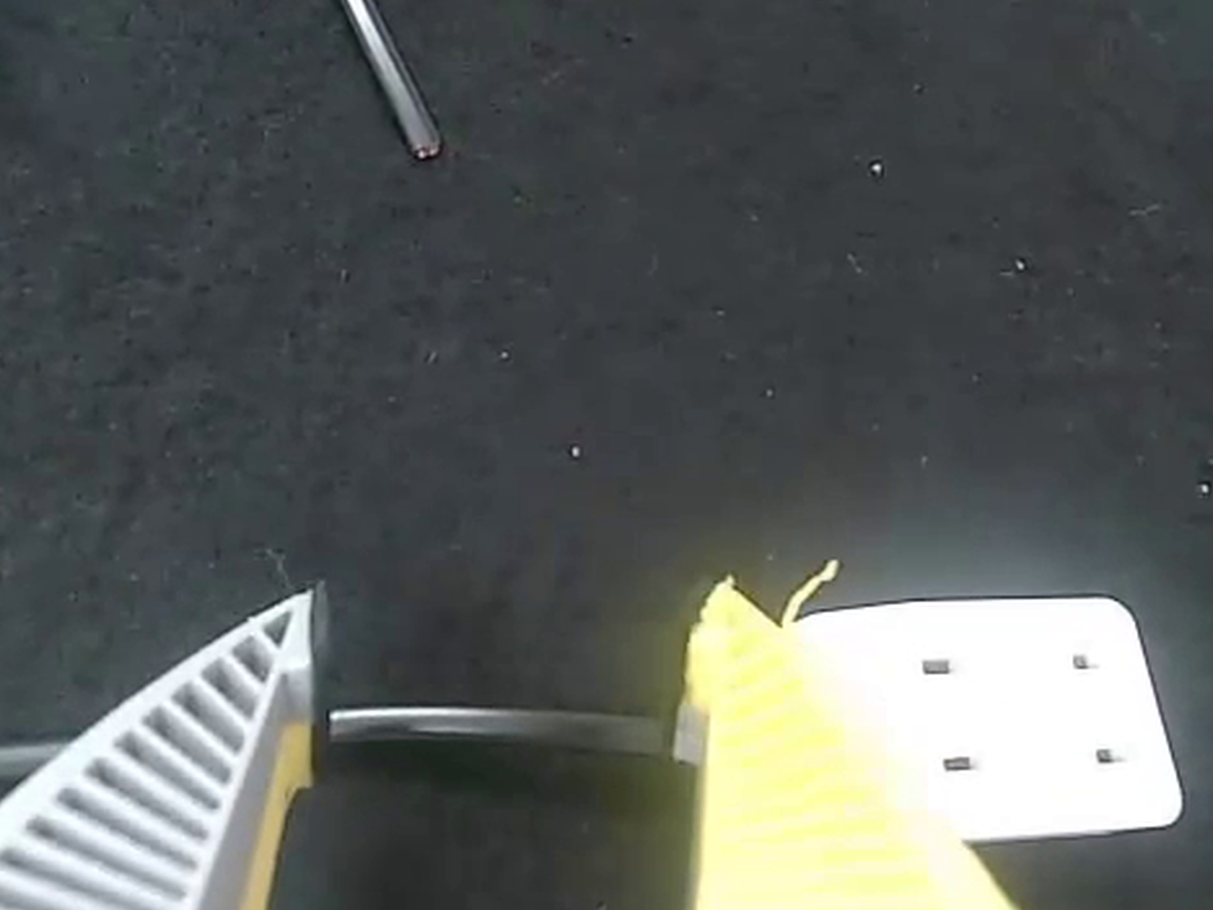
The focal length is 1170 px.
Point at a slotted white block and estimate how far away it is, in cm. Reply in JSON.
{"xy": [1004, 716], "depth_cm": 14.7}
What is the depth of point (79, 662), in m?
0.149
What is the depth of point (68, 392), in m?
0.162
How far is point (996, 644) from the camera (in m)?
0.151
